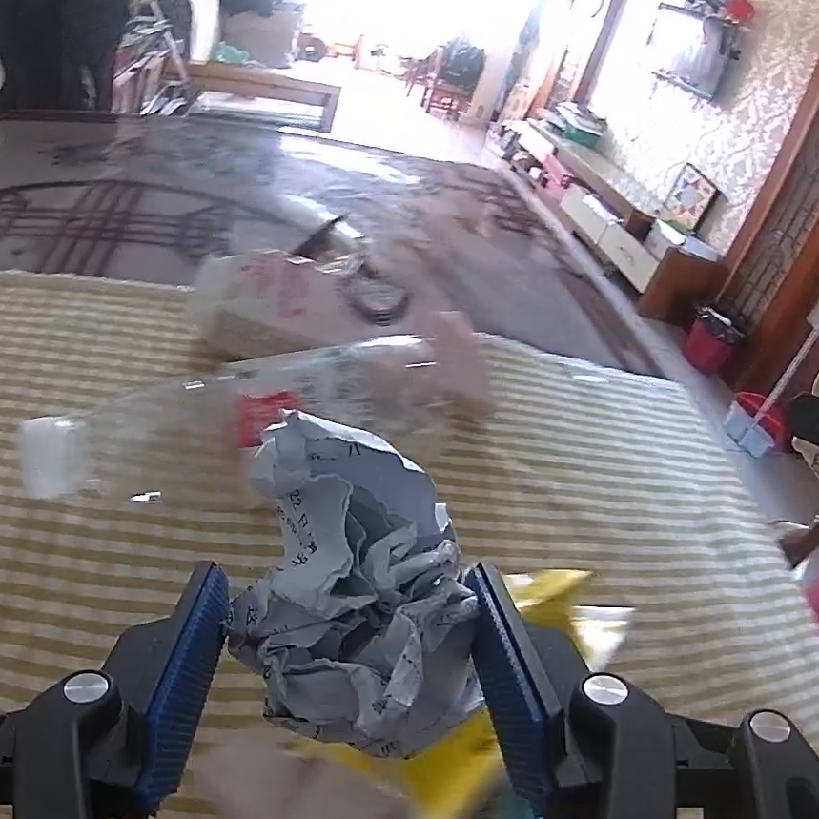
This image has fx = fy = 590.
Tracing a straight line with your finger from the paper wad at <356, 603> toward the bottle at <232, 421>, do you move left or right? left
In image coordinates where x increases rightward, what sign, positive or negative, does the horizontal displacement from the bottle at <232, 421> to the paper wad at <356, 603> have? positive
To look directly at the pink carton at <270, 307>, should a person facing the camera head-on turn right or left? right
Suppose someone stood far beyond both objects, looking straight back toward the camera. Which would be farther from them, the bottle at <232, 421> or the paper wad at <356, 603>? the paper wad
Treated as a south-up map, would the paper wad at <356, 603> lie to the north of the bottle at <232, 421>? yes
